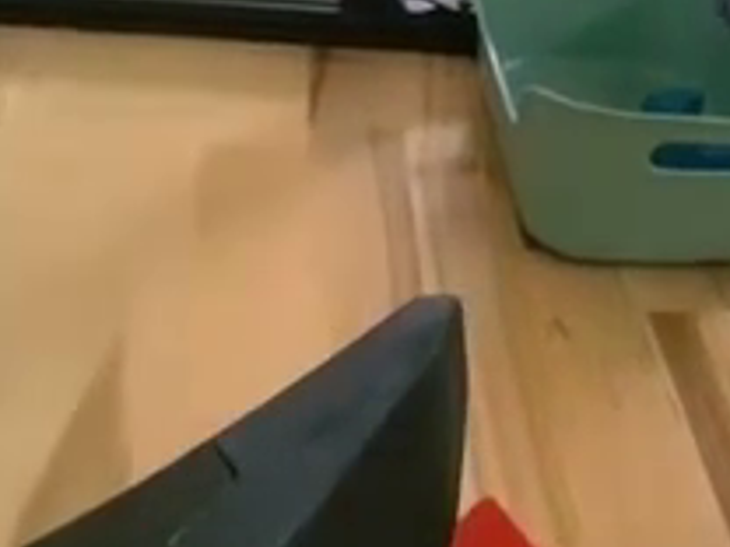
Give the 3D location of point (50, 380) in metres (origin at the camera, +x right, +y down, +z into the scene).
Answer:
(-0.097, 0.033, 0.401)

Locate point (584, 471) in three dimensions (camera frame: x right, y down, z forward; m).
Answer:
(0.073, 0.065, 0.378)

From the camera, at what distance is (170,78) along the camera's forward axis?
0.57 m

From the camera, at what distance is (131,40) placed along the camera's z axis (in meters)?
0.60

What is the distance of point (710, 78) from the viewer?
0.58 meters

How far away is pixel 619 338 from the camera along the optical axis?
434mm

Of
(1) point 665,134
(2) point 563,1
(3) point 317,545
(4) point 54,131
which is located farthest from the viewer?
(2) point 563,1

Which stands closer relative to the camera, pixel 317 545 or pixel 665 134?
pixel 317 545

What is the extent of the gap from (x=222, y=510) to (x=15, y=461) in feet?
1.05

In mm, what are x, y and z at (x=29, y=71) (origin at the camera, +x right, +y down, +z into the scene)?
(-152, -96, 566)

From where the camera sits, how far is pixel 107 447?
37.8 centimetres

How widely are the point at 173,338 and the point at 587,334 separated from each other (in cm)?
14.9

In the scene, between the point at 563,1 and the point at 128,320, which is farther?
the point at 563,1

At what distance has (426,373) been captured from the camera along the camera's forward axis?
0.09 meters

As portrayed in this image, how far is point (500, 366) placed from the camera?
1.371ft

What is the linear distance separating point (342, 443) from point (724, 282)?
0.41m

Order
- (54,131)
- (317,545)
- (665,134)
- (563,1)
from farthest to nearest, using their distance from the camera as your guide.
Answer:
(563,1)
(54,131)
(665,134)
(317,545)

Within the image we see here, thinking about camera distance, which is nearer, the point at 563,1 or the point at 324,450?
the point at 324,450

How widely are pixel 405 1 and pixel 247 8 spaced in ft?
0.27

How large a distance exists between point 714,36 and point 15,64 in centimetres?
34.5

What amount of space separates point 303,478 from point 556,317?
0.38 metres

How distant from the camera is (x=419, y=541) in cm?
9.2

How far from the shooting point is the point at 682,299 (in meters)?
0.46
